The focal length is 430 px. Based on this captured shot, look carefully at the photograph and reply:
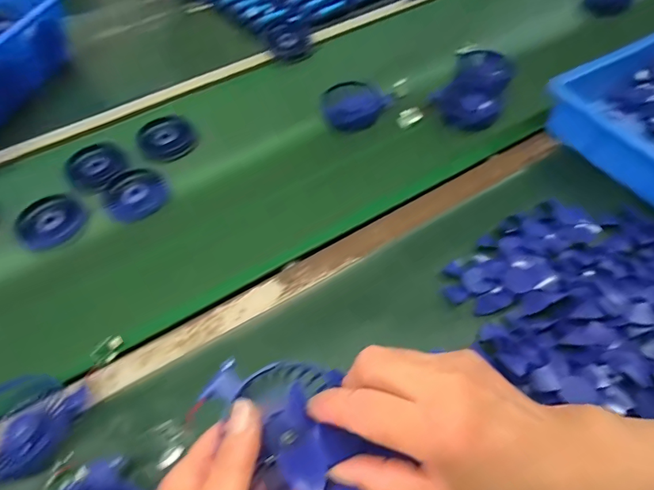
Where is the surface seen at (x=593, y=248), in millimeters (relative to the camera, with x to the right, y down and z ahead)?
(299, 4, 487)

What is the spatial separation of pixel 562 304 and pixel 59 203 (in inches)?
25.03

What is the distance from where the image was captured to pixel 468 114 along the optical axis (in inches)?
24.85

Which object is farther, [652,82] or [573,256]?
[652,82]

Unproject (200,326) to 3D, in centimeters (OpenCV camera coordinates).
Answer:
(-13.7, 8.8, 47.0)

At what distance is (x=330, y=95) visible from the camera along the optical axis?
65.1 centimetres

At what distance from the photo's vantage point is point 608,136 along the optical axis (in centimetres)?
51.8

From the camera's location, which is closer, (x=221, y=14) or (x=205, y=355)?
(x=205, y=355)

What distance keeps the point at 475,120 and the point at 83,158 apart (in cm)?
57.9

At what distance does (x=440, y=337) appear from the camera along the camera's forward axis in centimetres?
45.8

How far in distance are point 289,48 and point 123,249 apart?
1.504 feet

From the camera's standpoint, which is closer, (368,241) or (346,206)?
(368,241)

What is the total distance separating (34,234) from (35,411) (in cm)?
26.2

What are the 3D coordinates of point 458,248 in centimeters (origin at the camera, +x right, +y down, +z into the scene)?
(15.2, 0.4, 50.3)

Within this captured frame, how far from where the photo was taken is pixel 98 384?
43.8 centimetres

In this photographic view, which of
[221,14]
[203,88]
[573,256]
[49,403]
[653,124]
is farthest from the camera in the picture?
[221,14]

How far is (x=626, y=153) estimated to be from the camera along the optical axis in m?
0.512

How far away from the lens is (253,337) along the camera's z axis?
1.486ft

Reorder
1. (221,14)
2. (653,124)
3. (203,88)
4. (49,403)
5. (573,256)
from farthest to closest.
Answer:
(221,14)
(203,88)
(653,124)
(573,256)
(49,403)

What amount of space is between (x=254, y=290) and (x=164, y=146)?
309mm

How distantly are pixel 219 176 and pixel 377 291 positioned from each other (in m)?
0.299

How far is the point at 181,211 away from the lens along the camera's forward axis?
1.957ft

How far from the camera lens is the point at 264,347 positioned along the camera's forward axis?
447 mm
